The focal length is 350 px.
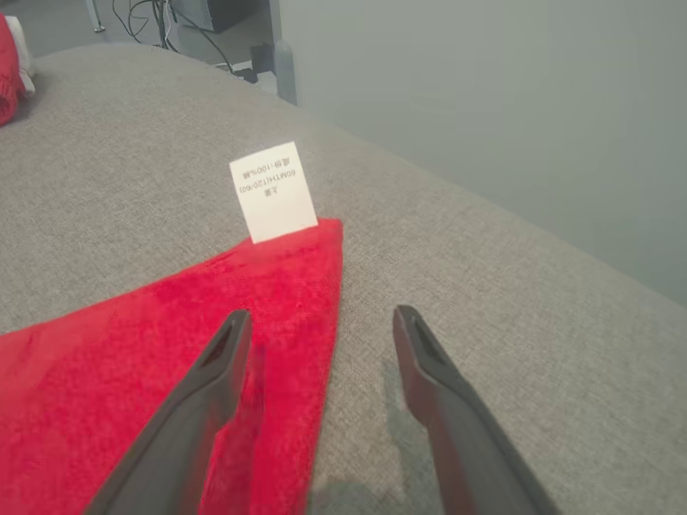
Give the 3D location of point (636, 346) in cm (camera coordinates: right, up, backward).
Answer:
(11.0, -3.4, -13.5)

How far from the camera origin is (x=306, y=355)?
12.1cm

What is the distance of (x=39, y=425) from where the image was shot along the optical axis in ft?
0.338

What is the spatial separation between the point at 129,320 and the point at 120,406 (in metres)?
0.032

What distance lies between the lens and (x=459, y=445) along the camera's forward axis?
64mm

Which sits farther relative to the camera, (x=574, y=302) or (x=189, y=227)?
(x=189, y=227)

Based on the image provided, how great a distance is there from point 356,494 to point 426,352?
0.163 ft

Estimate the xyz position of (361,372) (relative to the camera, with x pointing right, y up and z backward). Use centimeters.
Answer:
(0.6, -4.1, -12.3)

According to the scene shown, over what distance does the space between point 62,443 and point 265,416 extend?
0.065m

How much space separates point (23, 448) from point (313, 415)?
0.093 meters

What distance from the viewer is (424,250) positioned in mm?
162

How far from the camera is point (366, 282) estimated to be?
0.149m

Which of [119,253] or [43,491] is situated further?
[119,253]

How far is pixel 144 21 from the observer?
1481 mm

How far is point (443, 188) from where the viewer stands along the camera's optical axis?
0.195 metres

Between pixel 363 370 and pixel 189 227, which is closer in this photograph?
pixel 363 370

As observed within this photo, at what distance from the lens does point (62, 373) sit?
0.115 metres
